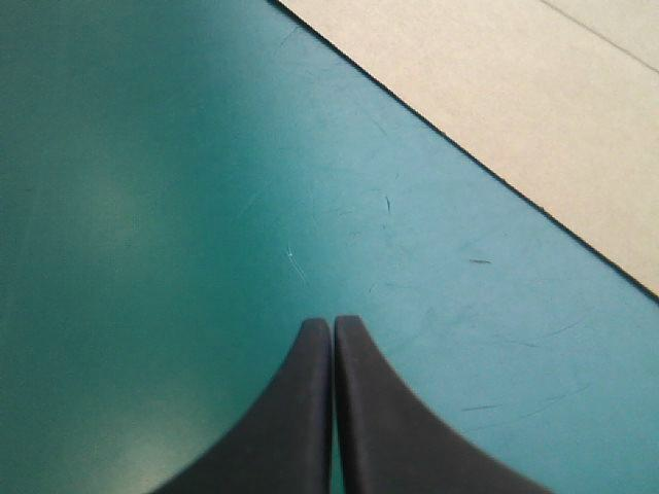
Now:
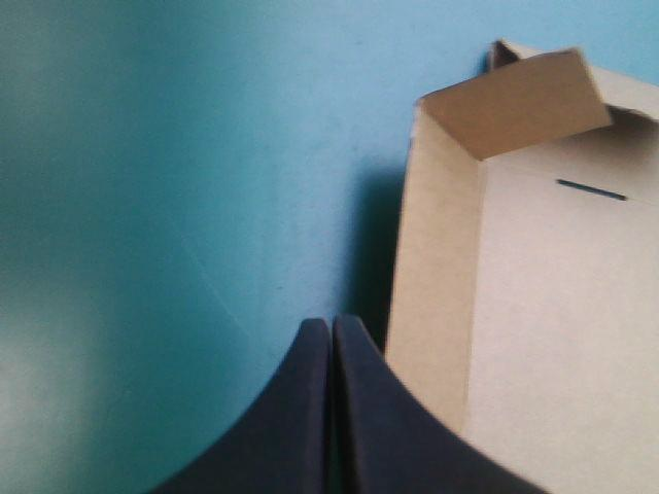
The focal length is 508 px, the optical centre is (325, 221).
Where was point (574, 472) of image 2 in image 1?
[474, 93]
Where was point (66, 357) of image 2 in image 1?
out of view
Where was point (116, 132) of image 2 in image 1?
out of view
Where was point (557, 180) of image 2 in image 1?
out of view
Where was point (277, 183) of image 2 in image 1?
out of view
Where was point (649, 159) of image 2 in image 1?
out of view
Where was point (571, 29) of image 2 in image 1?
out of view
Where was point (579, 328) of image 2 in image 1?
out of view
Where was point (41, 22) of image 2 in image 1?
out of view
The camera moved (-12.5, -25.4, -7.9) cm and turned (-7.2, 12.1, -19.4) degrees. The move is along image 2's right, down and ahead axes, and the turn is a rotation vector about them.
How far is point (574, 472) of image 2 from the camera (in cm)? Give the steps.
Match in image 1: (474, 93)
Lens distortion: small
Without the rotation = (474, 93) rotated by (7.2, -12.1, 19.4) degrees = (411, 71)
Parallax in y = 71 - 472 = -401 px
Pixels from centre = 71 - 221 = -150 px
Depth = (focal length × move down - pixels from centre × move ahead) / parallax = (508 × (-25.4) - (-150) × (-7.9)) / (-401) = (-12903.2 - 1185) / (-401) = -14088.2 / (-401) = 35.1 cm
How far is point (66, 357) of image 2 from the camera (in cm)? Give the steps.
Match in image 1: out of view, so can't triangulate
Depth by eye ≈ 29.4 cm
